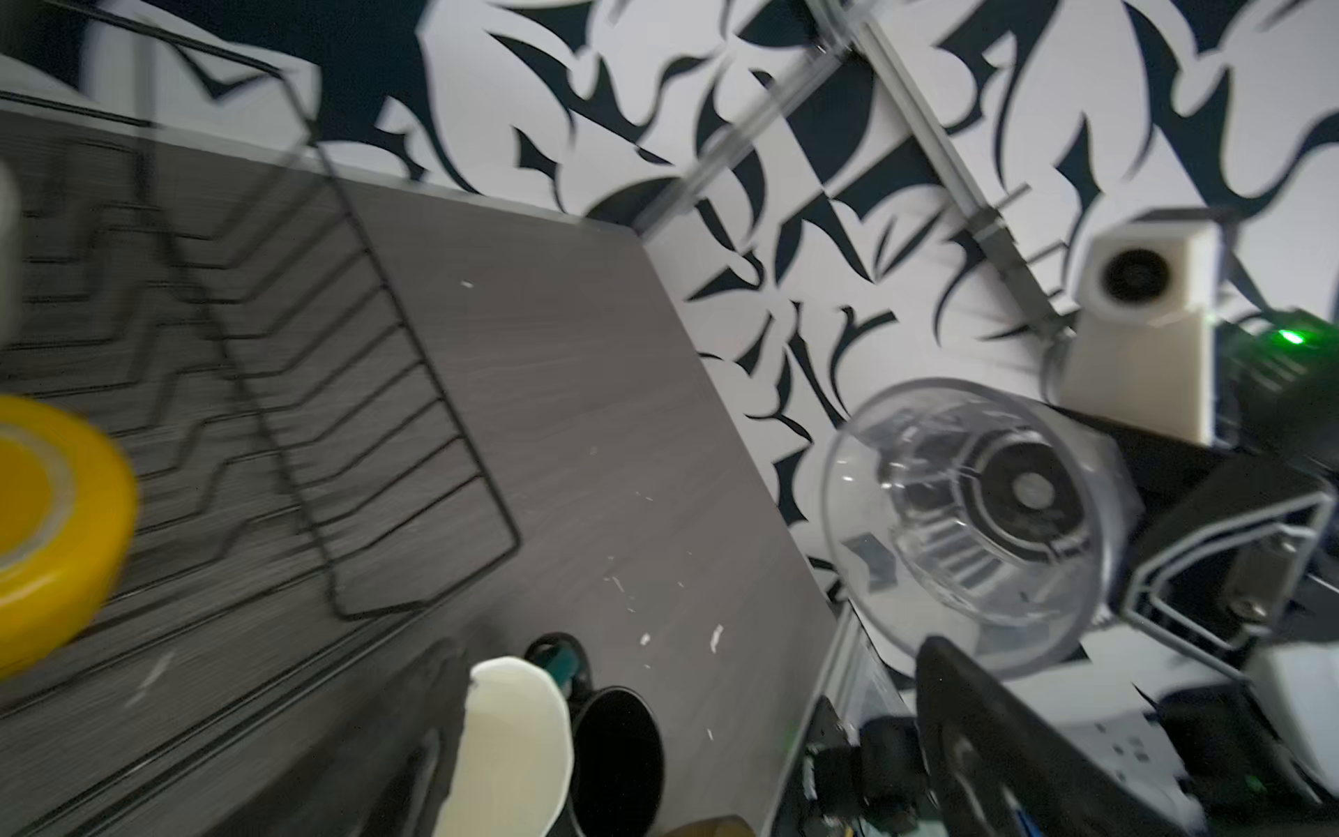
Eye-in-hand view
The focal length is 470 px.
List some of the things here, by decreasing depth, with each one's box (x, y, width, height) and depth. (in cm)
1. black wire dish rack: [0, 0, 520, 835], 31.5 cm
2. black mug: [525, 633, 140, 204], 31.2 cm
3. white cup: [434, 657, 140, 180], 24.9 cm

